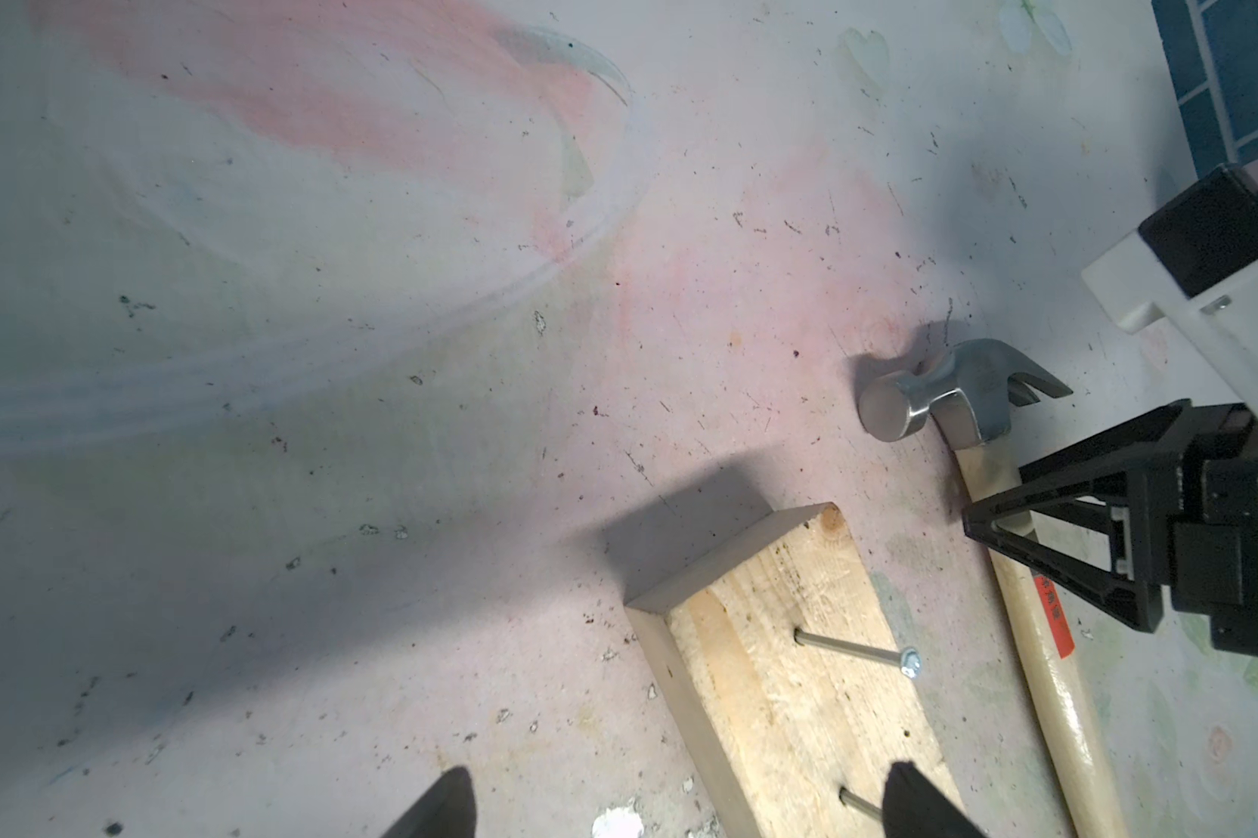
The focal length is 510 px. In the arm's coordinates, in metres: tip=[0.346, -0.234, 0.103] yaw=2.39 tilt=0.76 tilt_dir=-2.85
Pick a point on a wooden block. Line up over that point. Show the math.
Wooden block: at (797, 719)
Where the gripper would land: (563, 685)
Offset right in the image ≈ 0.068 m
Offset up in the image ≈ -0.009 m
Image right, in the arm's axes = (cos(yaw), sin(yaw)) = (cos(2.39), sin(2.39)) = (-0.731, 0.683)
Image up, in the arm's axes = (-sin(yaw), cos(yaw)) = (-0.683, -0.731)
Move = offset right × image right + offset up × image up = 0.068 × (-0.731, 0.683) + (-0.009) × (-0.683, -0.731) = (-0.044, 0.053) m
New position = tip + move = (0.346, -0.234) + (-0.044, 0.053) = (0.302, -0.181) m
Length of the move = √((-0.044)² + 0.053²) = 0.069 m
Lined up before moving (within 0.02 m)? 0.069 ≥ 0.02, so no
